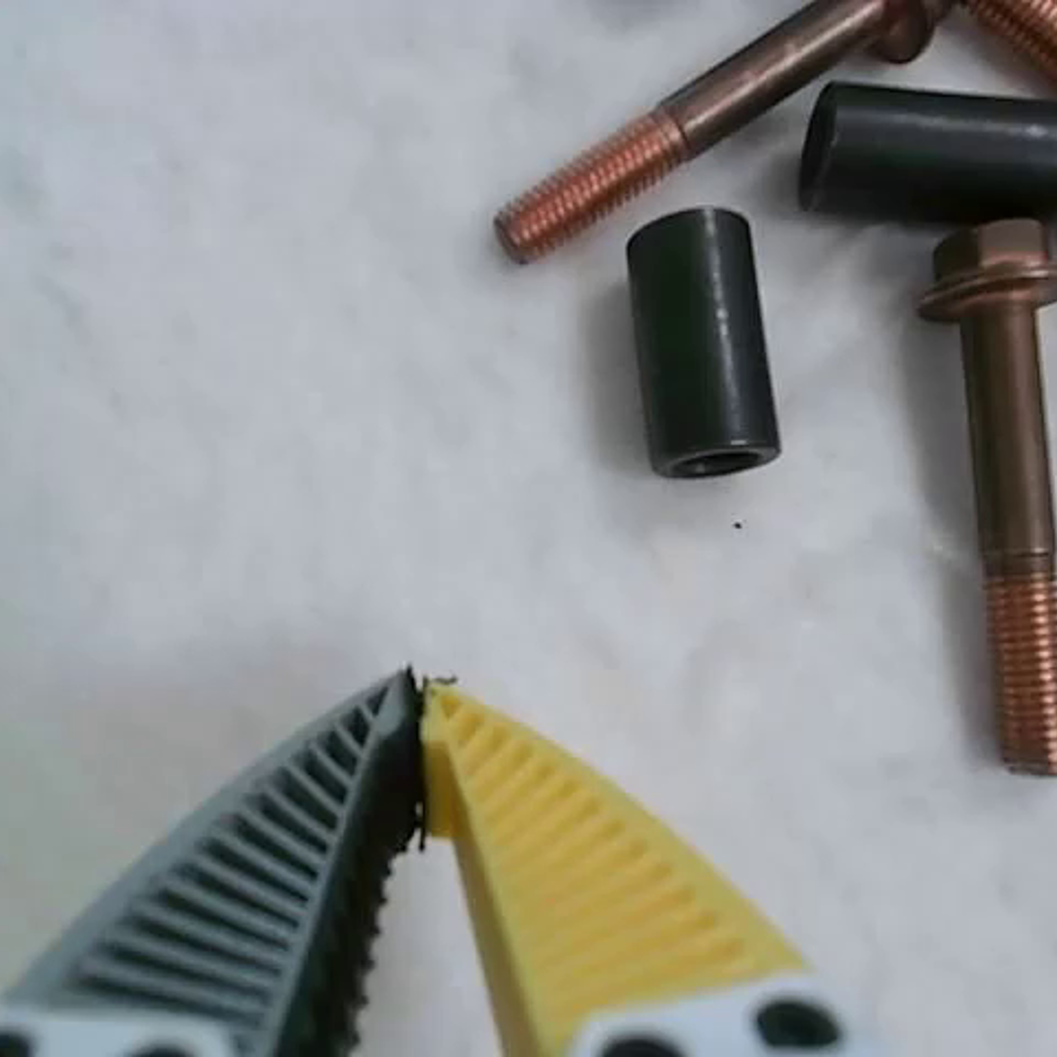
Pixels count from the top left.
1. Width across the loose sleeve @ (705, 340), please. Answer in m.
0.018 metres
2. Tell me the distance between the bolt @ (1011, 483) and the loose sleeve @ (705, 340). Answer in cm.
4.6 centimetres
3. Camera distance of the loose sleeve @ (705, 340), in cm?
13.7 centimetres
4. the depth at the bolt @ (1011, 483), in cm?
13.7 centimetres
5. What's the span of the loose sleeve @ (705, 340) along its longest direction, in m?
0.037 metres
